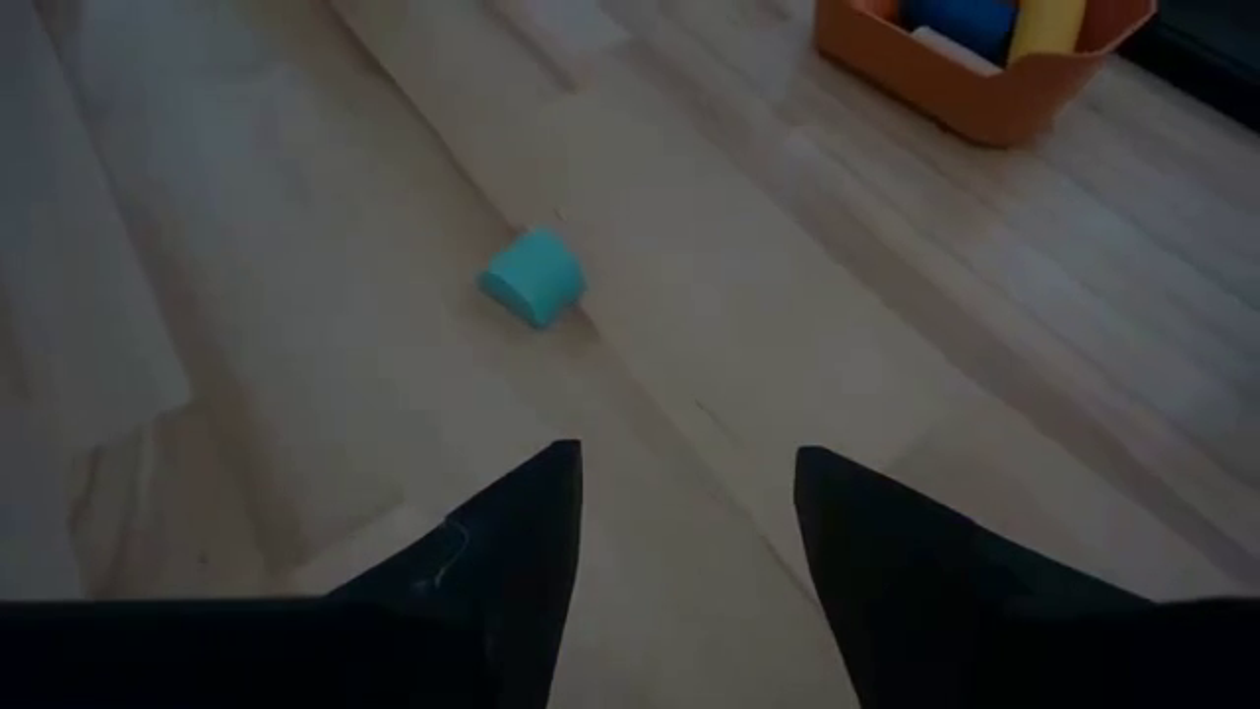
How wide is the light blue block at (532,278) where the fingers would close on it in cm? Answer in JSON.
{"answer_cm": 3.3}
